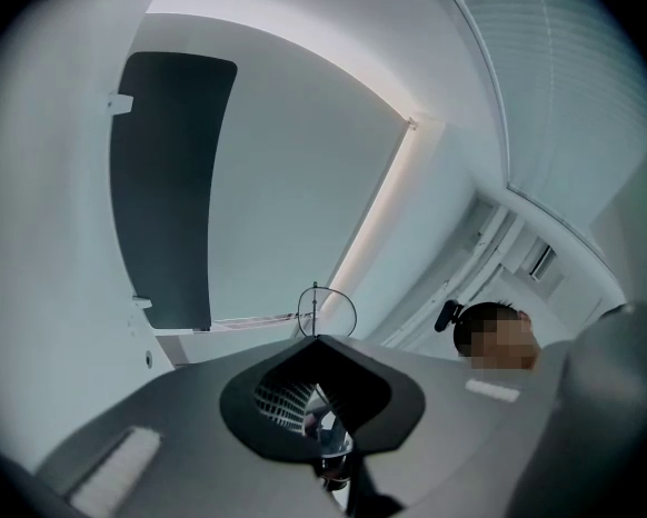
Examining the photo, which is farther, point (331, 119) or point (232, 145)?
point (331, 119)

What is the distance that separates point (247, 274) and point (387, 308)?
1255 millimetres

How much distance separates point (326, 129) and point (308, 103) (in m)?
0.106

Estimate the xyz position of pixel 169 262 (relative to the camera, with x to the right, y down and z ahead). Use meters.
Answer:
(-0.408, 0.013, 0.349)

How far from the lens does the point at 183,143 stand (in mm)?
229

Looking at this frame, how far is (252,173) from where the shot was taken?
0.480m

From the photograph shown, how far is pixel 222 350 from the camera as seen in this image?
97.6 cm

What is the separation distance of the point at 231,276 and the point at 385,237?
74.9 cm

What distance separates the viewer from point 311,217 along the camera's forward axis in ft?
2.277

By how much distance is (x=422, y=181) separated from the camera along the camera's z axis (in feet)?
2.186

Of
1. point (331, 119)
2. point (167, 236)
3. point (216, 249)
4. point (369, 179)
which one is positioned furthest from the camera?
point (369, 179)

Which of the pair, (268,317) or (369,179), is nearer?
(369,179)

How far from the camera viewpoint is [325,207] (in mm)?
693

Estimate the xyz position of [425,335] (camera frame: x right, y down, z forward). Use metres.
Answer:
(1.021, 0.770, 1.456)

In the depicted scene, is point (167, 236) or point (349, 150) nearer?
point (167, 236)

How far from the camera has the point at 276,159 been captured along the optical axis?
1.596ft

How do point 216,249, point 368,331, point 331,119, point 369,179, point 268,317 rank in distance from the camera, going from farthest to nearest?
point 368,331 > point 268,317 > point 369,179 > point 216,249 > point 331,119

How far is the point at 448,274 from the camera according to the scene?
4.677 ft

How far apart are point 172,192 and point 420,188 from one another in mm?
908

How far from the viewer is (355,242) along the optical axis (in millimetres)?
940

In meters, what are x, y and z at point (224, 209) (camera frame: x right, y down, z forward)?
(-0.337, -0.167, 0.503)

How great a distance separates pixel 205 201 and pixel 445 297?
5.913 ft

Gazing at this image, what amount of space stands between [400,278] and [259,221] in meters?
1.051
